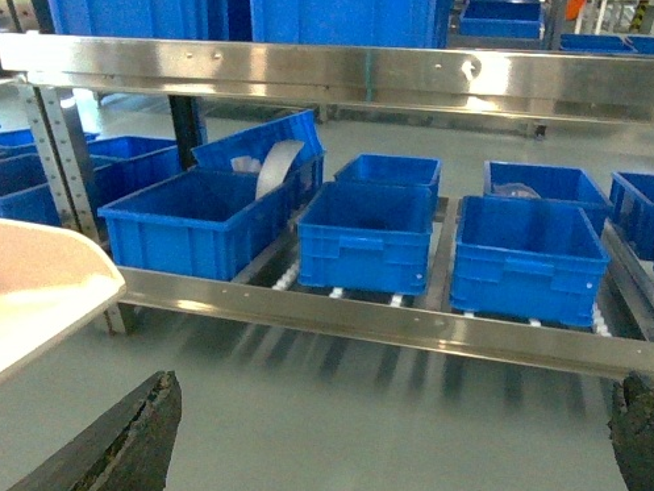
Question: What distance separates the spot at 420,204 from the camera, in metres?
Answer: Approximately 1.579 metres.

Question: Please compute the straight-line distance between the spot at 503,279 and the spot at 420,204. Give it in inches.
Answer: 19.0 inches

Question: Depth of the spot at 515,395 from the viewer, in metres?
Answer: 1.416 metres.

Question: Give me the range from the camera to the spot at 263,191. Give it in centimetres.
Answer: Approximately 159.3 centimetres.

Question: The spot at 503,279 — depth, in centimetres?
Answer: Around 115.2 centimetres.

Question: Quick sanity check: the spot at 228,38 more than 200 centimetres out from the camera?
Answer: no

